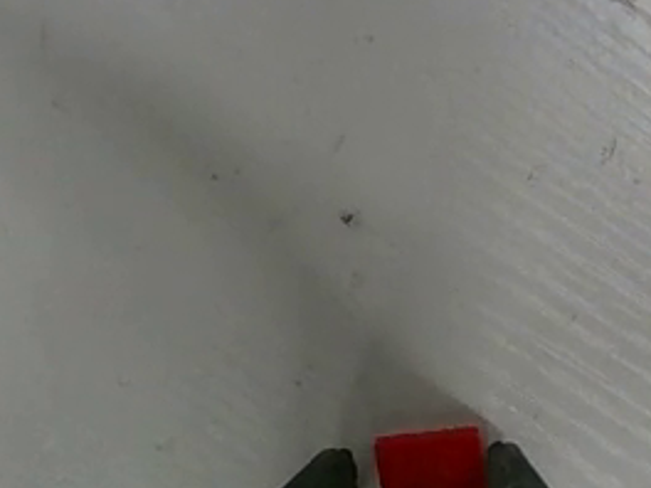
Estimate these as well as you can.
How far is point [75, 35] from where the picture was taken, in inches? Just the number.
5.7
What depth would a depth sensor at the camera report for point [432, 481], in inches? Just the number.
5.8
Point [279, 338] is how far from the camera, in inches? Just the number.
5.9
Need depth of point [183, 375] from the camera. I need it in inches. Just the number.
6.0
Work out how far point [615, 277] is from point [279, 338]. I need it in inches. Just the number.
2.0
Work out how far point [188, 203] is from the camera's viewpoint. I need it in inches. Just the number.
5.8
